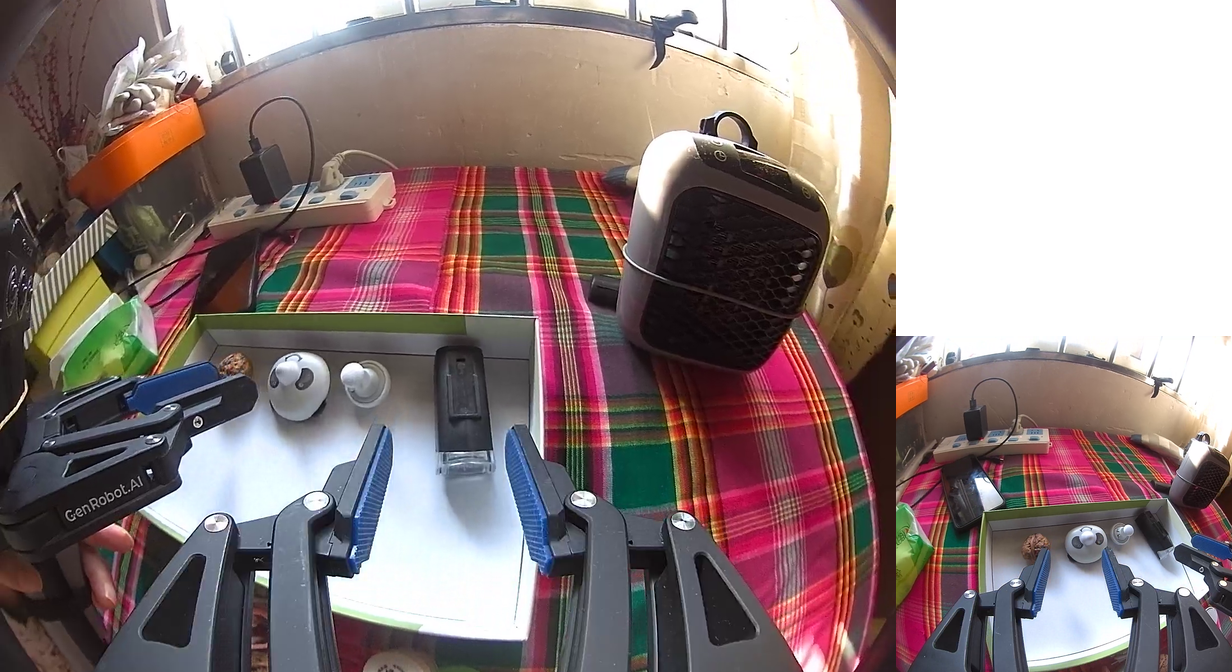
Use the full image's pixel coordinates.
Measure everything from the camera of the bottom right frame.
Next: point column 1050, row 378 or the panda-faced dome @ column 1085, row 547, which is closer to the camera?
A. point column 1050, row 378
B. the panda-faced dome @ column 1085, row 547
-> B
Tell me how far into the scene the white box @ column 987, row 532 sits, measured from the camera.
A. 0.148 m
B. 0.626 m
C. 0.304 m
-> A
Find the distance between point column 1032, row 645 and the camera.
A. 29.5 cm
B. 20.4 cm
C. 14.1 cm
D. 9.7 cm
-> D
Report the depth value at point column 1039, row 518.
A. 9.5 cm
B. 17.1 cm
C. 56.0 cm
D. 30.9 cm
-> B
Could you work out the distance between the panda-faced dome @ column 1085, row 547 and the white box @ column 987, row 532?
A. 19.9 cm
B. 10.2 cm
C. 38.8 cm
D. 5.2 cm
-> B
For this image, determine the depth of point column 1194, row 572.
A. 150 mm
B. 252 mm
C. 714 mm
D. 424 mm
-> A
